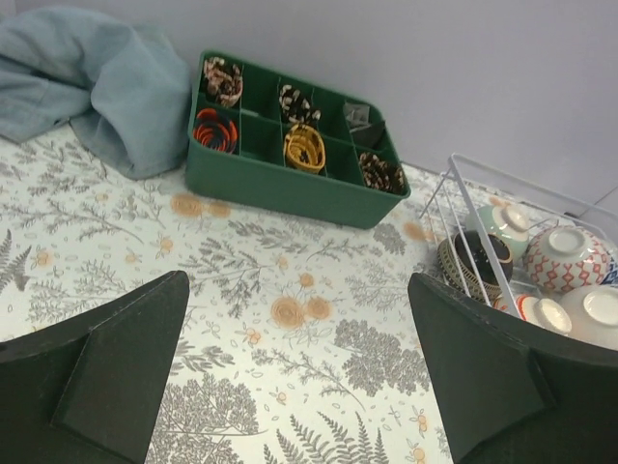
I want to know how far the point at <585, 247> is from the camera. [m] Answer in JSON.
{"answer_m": 0.556}
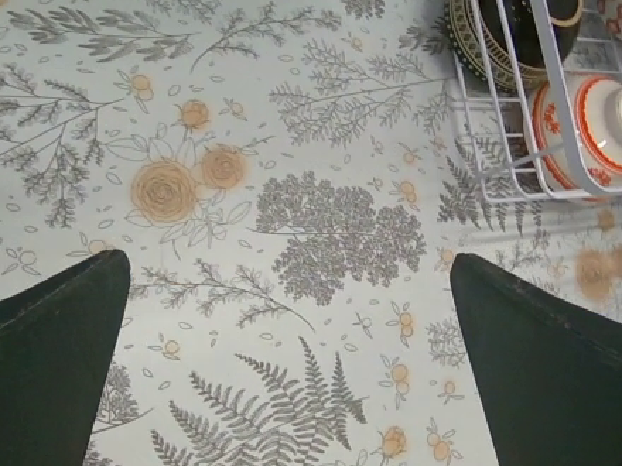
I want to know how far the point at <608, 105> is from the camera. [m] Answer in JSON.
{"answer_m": 0.416}
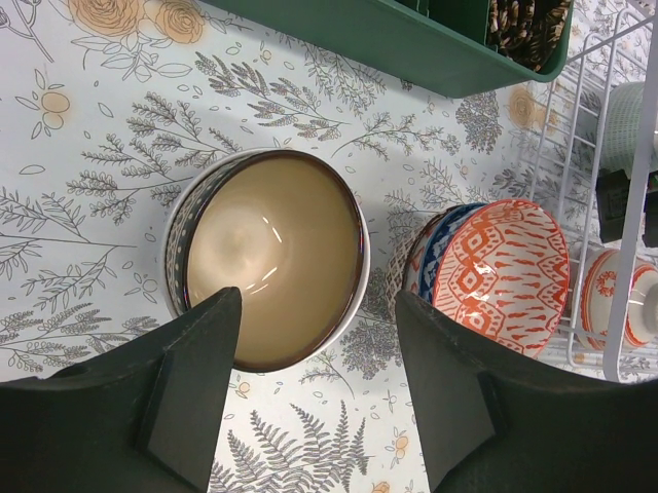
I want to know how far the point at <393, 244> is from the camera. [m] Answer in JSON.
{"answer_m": 0.327}
